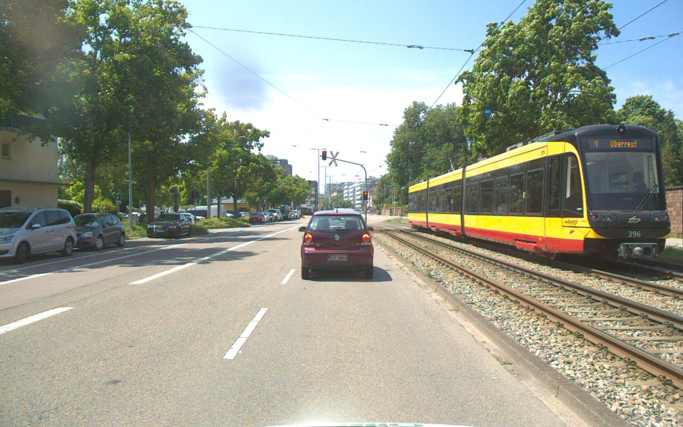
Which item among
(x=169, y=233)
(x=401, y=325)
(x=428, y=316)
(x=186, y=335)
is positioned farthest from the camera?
(x=169, y=233)

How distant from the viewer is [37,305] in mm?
9117

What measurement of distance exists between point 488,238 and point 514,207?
5848 mm

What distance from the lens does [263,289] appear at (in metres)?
10.7

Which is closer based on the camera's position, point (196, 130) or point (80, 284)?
point (80, 284)

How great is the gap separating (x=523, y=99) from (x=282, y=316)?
33005 millimetres

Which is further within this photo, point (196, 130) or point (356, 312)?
point (196, 130)

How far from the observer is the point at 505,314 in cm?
817

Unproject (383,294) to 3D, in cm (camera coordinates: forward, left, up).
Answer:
(1045, -66, -146)

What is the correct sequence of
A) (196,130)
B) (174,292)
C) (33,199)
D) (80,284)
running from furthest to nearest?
(196,130) > (33,199) > (80,284) > (174,292)

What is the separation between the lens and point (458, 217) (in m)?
27.5

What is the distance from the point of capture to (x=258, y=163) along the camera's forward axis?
7387 cm

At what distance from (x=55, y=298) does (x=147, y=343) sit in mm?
4636

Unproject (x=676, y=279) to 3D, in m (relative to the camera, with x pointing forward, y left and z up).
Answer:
(12.78, -7.34, -1.47)

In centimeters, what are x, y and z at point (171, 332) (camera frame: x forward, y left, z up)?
(701, 214, -143)

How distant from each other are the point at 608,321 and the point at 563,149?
24.6ft

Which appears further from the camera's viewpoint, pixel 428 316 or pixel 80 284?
pixel 80 284

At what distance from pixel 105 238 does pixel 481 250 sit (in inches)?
606

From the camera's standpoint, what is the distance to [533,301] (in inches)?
365

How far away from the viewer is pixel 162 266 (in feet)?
50.3

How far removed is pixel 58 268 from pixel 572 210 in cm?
1395

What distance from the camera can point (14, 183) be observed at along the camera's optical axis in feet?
109

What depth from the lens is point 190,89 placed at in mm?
36504
